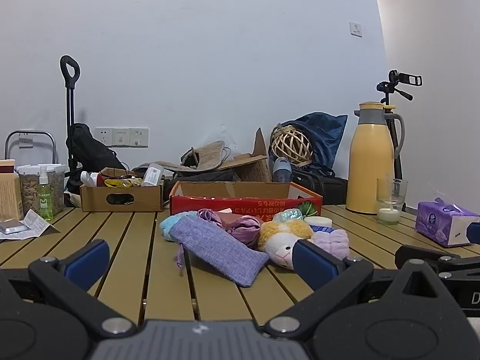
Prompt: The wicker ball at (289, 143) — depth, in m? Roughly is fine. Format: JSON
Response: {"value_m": 1.22}

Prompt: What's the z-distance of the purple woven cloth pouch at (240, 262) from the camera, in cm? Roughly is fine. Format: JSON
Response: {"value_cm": 37}

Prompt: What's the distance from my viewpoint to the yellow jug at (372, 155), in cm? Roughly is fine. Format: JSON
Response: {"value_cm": 67}

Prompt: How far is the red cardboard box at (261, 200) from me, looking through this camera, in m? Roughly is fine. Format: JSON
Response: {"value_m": 0.58}

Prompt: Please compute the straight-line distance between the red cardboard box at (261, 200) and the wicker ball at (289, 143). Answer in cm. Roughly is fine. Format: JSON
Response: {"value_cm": 72}

